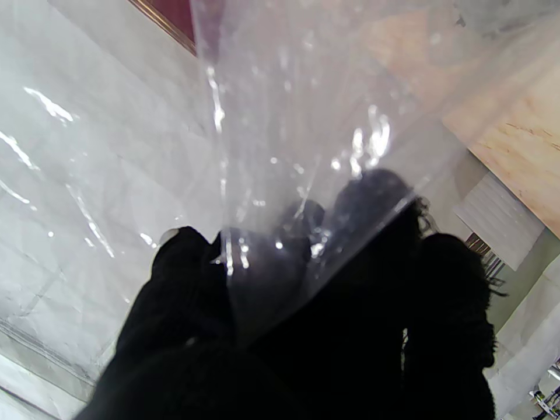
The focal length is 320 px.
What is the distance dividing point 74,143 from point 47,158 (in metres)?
0.04

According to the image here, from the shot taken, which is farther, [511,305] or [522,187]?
[511,305]

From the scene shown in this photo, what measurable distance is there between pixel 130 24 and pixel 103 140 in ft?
0.50

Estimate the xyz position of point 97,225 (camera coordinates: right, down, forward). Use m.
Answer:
(-0.254, 0.022, 0.454)

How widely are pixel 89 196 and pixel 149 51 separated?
211 mm

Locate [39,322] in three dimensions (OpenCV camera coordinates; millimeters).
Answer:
(-345, 162, 464)

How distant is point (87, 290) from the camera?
0.46m

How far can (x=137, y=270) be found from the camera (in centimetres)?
46.5

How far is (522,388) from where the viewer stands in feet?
1.84

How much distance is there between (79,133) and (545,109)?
1.777ft

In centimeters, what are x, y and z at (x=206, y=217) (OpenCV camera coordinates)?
(-10.5, 1.2, 46.4)

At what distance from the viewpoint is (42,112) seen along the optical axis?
1.414ft

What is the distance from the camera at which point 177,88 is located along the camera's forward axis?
439 millimetres

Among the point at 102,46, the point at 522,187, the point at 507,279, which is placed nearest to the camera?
the point at 102,46

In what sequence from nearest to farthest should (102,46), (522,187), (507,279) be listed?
(102,46), (522,187), (507,279)

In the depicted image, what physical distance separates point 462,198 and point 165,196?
46.6 centimetres

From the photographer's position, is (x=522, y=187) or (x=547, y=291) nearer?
(x=522, y=187)

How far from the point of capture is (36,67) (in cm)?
42.3

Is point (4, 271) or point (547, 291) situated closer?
point (4, 271)

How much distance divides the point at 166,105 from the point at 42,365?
0.42m

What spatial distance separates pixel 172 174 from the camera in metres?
0.45

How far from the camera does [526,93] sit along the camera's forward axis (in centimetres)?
28.9

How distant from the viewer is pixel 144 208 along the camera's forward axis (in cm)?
45.6
